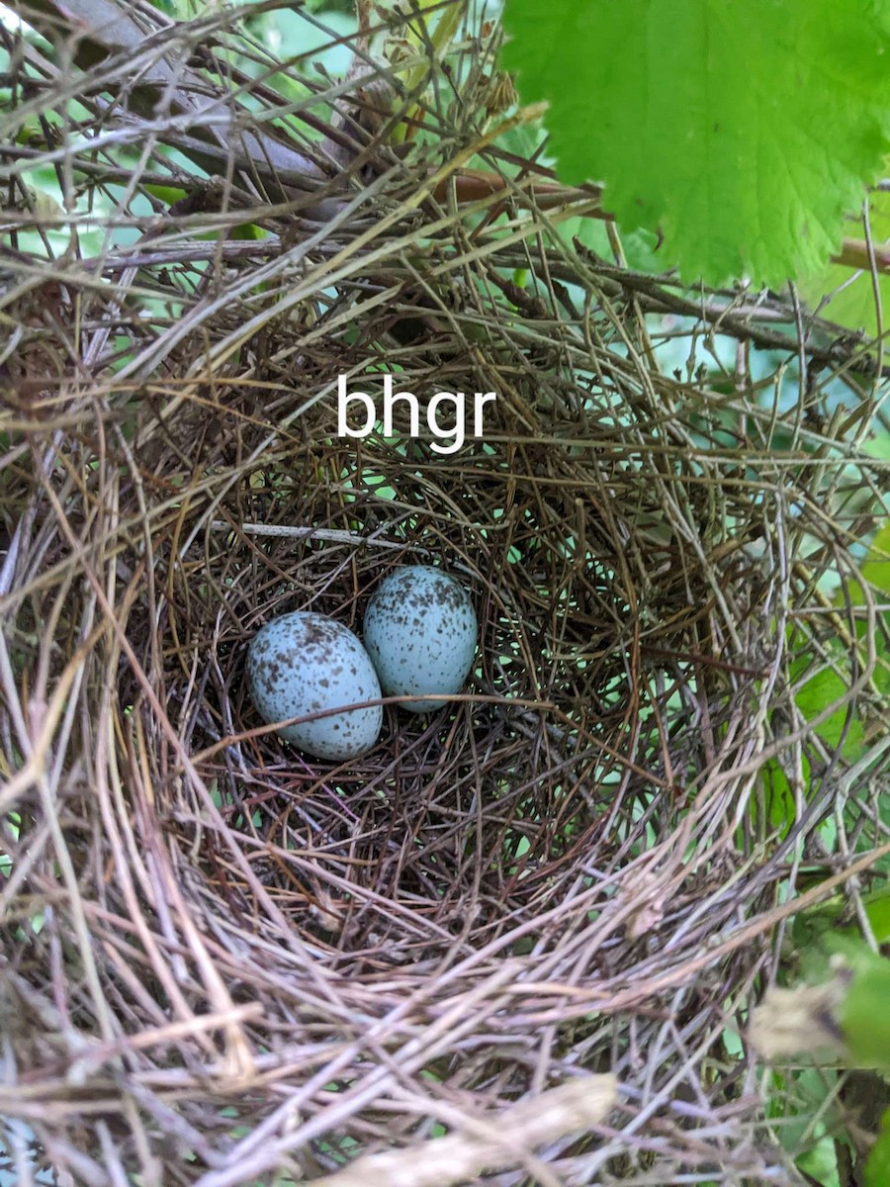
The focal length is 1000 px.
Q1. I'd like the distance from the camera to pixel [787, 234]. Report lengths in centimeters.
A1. Approx. 11.6 centimeters.

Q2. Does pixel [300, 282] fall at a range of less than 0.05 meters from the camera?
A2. No.

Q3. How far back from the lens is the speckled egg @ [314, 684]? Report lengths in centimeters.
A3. Approx. 14.1 centimeters.

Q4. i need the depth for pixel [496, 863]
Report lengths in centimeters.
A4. Approx. 13.6 centimeters.

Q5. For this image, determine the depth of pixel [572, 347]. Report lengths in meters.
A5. Approx. 0.136 meters.

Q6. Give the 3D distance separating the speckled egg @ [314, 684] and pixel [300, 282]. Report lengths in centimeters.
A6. Approx. 5.4 centimeters.

